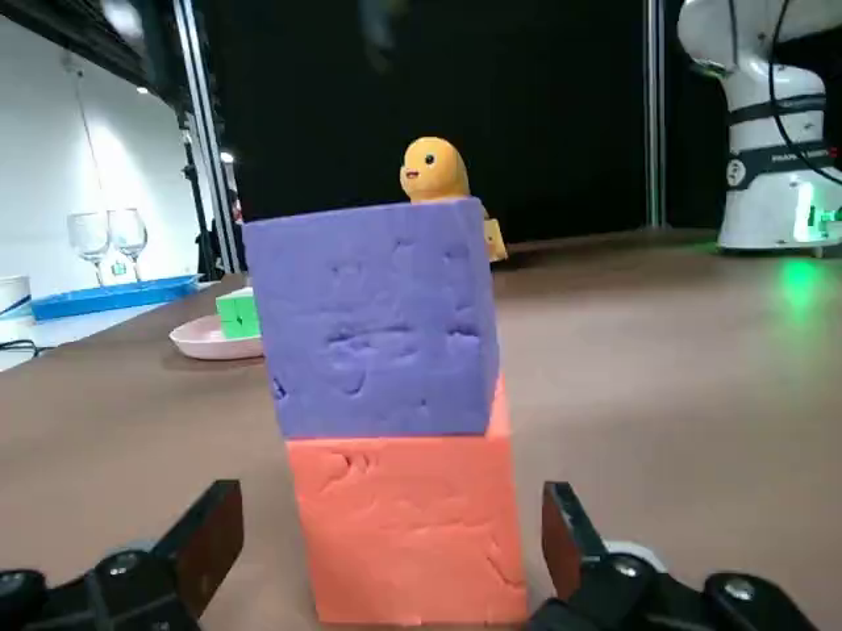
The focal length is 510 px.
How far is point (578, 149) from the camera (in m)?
1.350
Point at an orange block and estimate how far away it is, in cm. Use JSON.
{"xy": [401, 544], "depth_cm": 14.5}
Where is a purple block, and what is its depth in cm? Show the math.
Location: (375, 322)
Opposite edges: (363, 207), (385, 436)
Apparent span = √((385 - 363)² + (436 - 207)²) = 230 px
True span ≈ 6.0 cm
Distance = focal length · true span / apparent span = 510 · 6.0 / 230 = 13.3 cm
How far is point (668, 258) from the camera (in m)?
0.807
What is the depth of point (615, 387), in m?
0.317
